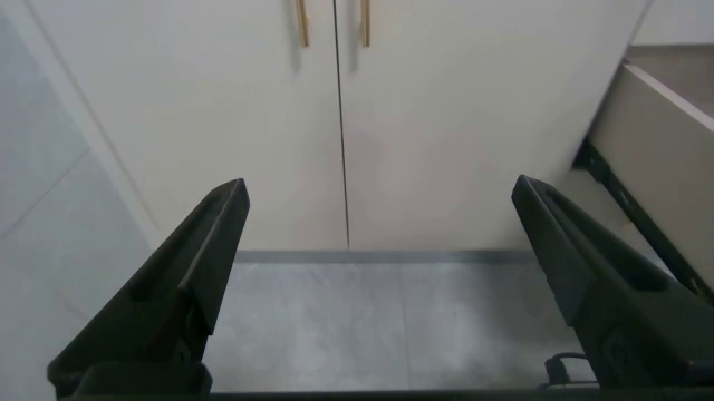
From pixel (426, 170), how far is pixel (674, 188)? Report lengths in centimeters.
35.6 centimeters
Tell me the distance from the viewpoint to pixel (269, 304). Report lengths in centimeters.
89.0 centimeters
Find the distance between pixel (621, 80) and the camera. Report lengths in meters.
0.558 meters
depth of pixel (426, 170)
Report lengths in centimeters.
68.7 centimeters
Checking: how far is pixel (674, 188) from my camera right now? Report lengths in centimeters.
46.7 centimeters
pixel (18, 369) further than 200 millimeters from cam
yes
